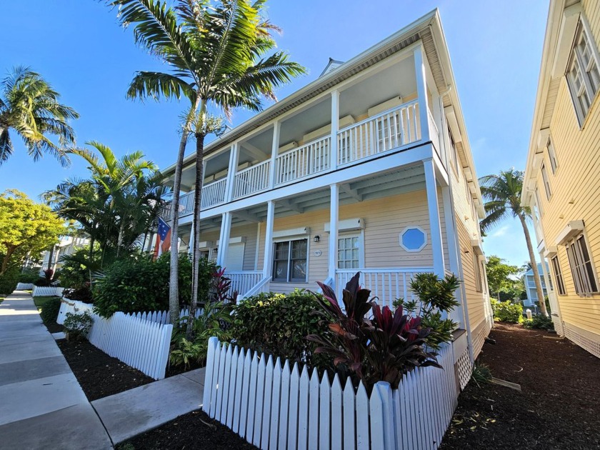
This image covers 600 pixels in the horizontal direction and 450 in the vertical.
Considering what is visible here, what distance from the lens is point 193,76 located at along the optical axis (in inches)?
251

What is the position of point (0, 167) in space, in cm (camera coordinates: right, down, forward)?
(-1855, -356, 1588)

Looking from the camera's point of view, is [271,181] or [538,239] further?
[538,239]

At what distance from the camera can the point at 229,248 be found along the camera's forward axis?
11.1 meters

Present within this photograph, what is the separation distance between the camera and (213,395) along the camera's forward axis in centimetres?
324

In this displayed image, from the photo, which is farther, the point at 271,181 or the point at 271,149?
the point at 271,149

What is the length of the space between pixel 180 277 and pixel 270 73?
6.08 metres

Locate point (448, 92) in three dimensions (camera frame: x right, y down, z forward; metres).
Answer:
(4.04, -3.59, 6.96)

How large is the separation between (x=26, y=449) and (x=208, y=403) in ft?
5.49

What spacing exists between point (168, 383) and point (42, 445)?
1692mm

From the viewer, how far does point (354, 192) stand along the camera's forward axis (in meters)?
7.03

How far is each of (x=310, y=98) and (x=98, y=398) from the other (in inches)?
305

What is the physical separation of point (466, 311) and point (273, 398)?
5.11 meters

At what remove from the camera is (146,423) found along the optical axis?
2949 mm

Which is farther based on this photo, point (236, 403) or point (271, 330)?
point (271, 330)

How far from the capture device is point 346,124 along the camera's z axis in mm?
8516

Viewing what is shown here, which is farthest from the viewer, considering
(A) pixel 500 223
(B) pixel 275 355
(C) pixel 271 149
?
(A) pixel 500 223

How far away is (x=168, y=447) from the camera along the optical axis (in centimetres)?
255

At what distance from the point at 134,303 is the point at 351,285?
18.4 feet

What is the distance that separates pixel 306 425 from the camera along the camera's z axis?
2.31 meters

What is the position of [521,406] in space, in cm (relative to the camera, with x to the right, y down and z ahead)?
(337, 276, 391)

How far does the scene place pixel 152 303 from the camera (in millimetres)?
6305

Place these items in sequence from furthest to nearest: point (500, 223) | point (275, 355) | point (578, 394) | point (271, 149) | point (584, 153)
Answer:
point (500, 223) → point (271, 149) → point (584, 153) → point (578, 394) → point (275, 355)
